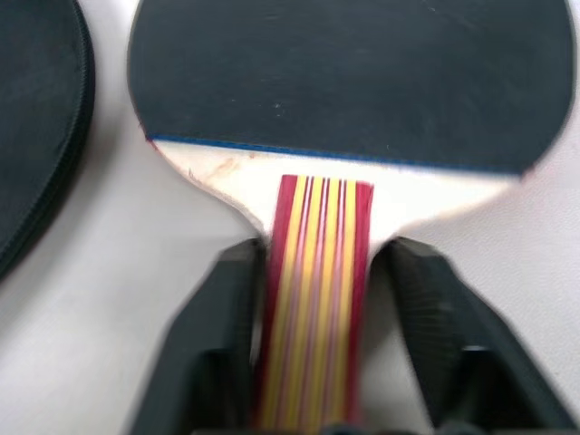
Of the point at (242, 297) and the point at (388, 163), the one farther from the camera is the point at (388, 163).
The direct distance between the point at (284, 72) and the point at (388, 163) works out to 0.04 meters.
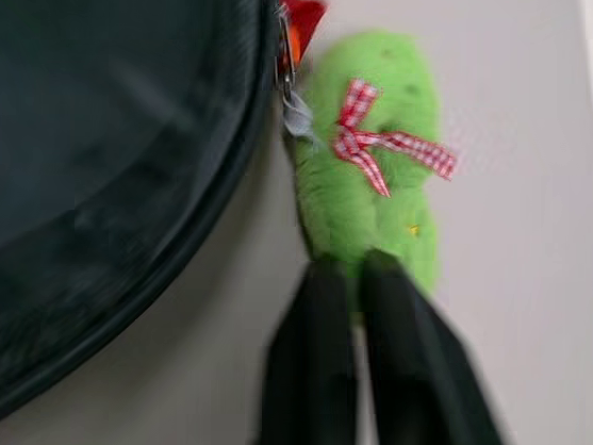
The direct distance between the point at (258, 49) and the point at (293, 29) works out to 0.01 meters.
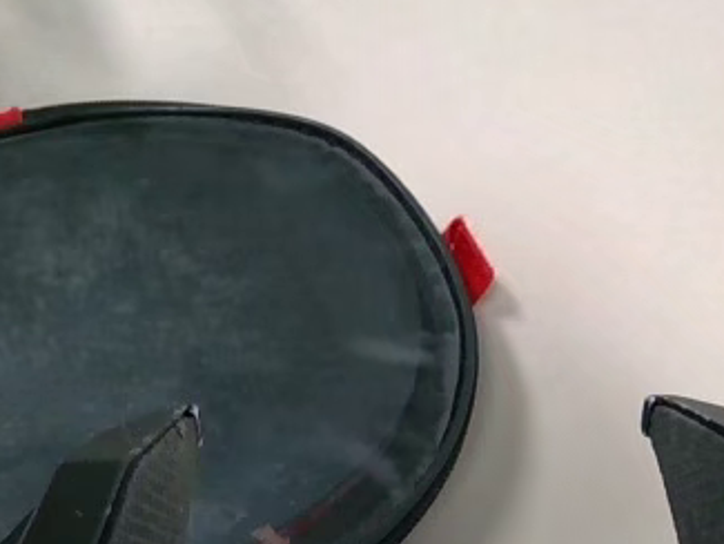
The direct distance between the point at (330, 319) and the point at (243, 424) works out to 0.04 meters.
